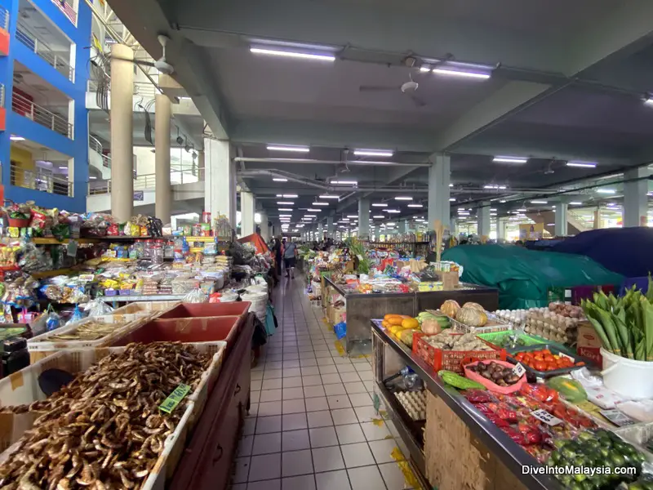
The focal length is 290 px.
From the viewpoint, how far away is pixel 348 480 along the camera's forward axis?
2.10 meters

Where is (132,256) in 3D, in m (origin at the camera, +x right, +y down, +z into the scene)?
(-3.19, 0.18, 4.71)

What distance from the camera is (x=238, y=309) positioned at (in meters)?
2.98

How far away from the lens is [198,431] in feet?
4.08

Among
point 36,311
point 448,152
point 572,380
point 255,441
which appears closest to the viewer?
point 572,380

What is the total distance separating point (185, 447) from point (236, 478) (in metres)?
1.36

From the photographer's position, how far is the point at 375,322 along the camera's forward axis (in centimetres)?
310

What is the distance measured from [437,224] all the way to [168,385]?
4563mm

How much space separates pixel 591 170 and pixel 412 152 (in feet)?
28.8

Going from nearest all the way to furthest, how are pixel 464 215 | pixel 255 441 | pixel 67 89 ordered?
pixel 255 441
pixel 67 89
pixel 464 215

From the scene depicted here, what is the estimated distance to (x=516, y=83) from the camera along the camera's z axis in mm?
5656

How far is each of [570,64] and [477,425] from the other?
5959 mm

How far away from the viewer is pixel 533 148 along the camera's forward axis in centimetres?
909

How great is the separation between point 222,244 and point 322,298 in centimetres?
284

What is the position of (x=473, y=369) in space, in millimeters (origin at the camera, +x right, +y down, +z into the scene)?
(903, 763, 1754)

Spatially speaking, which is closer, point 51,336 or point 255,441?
point 51,336

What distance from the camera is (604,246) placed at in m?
5.66

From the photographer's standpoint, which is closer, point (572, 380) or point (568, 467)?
point (568, 467)

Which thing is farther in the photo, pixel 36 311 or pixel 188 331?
pixel 36 311

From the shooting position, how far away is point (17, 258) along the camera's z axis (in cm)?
319

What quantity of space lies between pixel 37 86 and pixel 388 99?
1350 cm

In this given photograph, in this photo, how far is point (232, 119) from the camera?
295 inches

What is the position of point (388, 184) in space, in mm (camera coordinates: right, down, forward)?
(2870, -2794, 13328)
